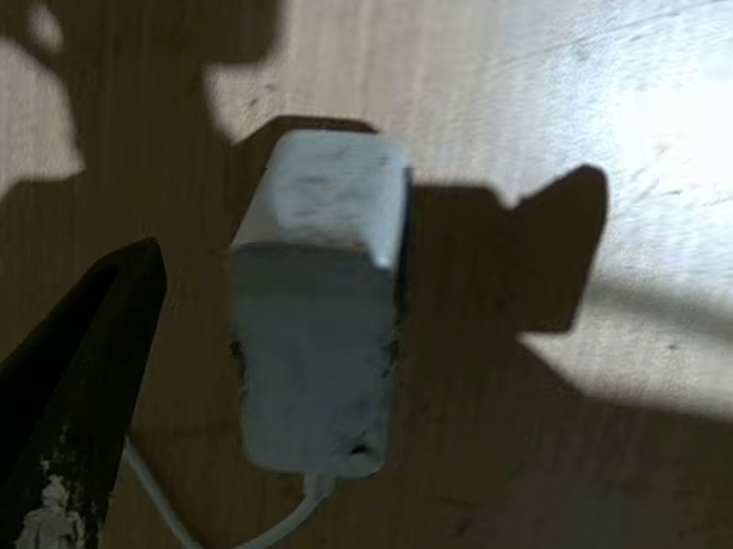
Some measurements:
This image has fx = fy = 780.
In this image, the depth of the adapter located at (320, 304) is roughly 0.14 m.
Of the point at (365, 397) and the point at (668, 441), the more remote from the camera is the point at (668, 441).
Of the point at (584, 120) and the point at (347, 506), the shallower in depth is the point at (584, 120).
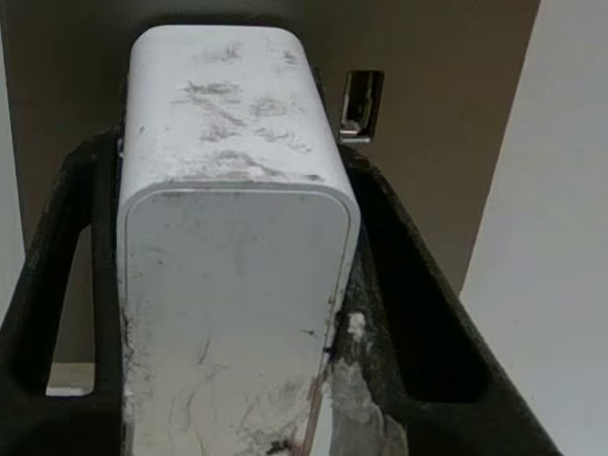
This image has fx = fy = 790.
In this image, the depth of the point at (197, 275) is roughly 0.10 m.
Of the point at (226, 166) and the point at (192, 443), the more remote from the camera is the point at (192, 443).
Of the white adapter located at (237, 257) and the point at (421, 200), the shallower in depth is the white adapter located at (237, 257).
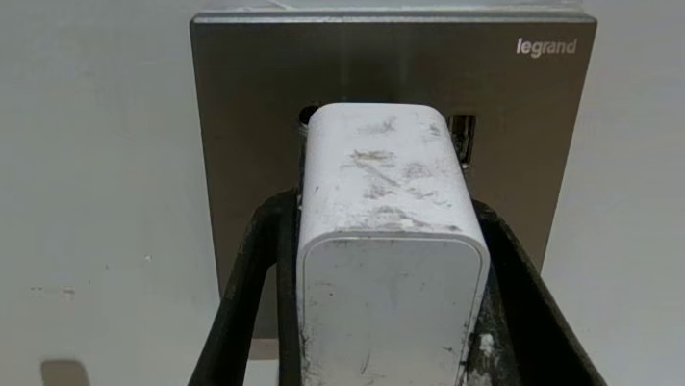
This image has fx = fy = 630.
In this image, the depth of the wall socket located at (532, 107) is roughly 0.14 m.
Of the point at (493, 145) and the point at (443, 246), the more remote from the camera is the point at (493, 145).
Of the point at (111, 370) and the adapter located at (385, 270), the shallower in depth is the adapter located at (385, 270).
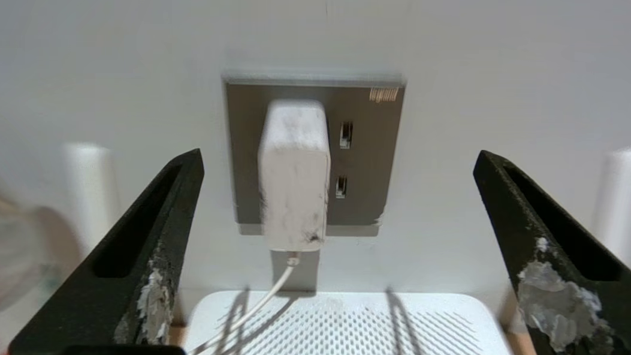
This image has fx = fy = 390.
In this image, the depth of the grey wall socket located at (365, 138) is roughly 0.19 m.
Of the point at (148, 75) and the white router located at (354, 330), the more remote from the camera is the white router located at (354, 330).
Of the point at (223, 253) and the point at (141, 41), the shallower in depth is the point at (141, 41).
